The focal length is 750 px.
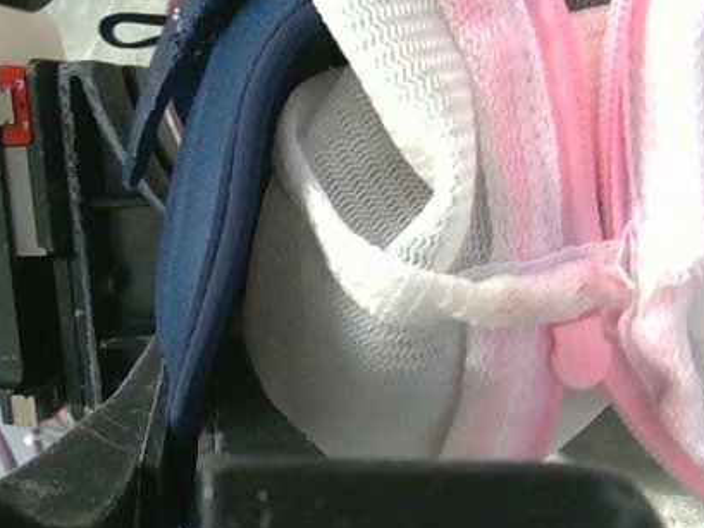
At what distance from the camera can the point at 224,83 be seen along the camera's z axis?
0.108 meters

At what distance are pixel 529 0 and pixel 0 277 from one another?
14.5cm

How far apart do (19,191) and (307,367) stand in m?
0.109

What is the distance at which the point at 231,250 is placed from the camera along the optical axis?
4.00 inches

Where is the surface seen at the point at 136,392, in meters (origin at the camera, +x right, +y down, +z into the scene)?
(-0.031, 0.019, 0.104)

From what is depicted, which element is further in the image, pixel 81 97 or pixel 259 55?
pixel 81 97

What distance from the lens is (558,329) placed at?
0.360ft

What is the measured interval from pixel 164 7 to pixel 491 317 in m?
0.415

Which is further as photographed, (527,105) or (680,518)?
(680,518)

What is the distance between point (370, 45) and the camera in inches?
3.78

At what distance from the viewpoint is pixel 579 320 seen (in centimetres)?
10.9

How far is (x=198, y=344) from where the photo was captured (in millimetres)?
99

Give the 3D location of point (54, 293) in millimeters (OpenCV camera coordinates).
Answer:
(-82, 8, 196)

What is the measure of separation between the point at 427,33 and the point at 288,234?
0.033 meters

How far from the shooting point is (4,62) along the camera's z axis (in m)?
0.185

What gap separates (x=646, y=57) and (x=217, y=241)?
61 millimetres

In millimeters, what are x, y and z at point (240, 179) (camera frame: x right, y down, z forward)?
(-16, -12, 102)

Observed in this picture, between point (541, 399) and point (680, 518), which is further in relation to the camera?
point (680, 518)

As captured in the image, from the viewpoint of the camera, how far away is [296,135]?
0.344 feet

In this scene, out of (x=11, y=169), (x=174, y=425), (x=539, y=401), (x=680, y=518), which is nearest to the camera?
(x=174, y=425)

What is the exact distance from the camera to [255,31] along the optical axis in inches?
4.21

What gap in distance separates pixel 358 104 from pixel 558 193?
2.9cm

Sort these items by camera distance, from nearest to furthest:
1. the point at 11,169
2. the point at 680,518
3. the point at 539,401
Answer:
the point at 539,401, the point at 11,169, the point at 680,518
